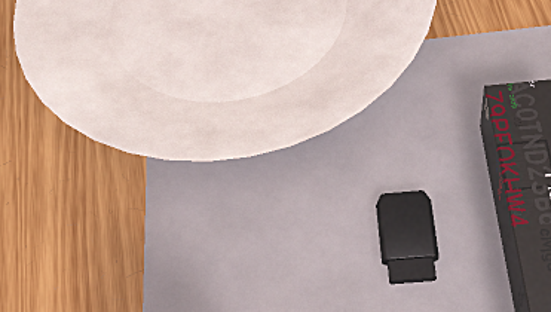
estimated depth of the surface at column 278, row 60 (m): 0.609
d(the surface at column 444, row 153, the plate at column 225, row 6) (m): 0.179
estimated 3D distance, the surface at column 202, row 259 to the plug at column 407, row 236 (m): 0.112
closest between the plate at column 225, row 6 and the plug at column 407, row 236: plug
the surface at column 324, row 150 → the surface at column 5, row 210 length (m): 0.188
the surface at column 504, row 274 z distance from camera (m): 0.511
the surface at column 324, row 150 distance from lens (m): 0.570
